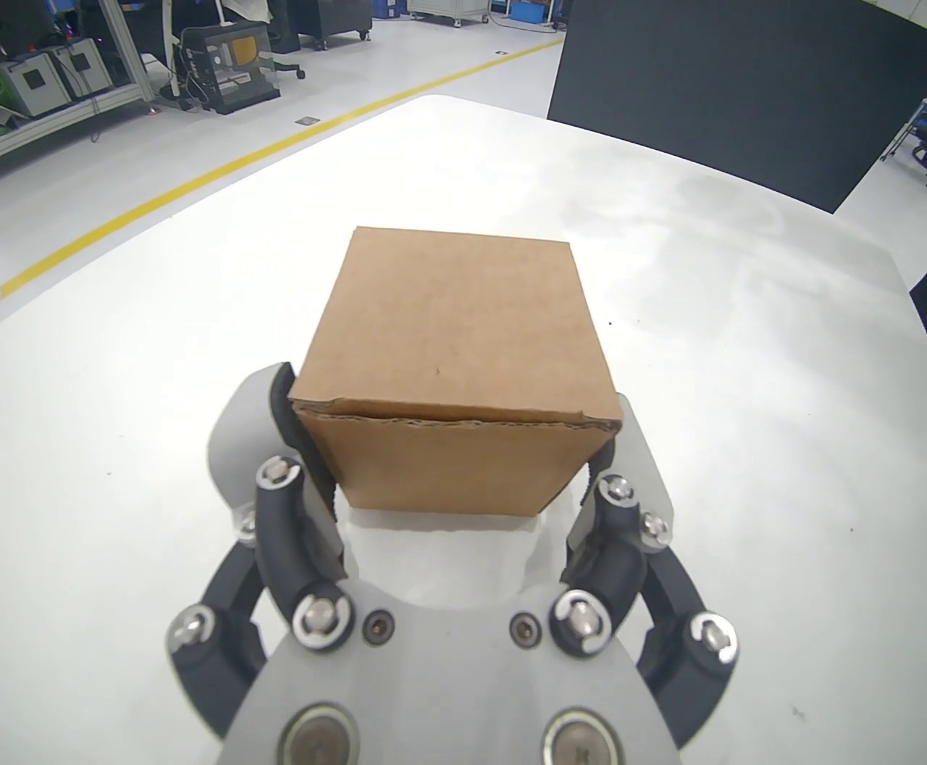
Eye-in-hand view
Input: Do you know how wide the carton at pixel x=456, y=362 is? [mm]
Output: 84
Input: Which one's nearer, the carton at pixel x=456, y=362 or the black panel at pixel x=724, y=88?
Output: carton
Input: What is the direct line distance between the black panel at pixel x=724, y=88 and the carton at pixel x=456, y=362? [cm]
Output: 104.8
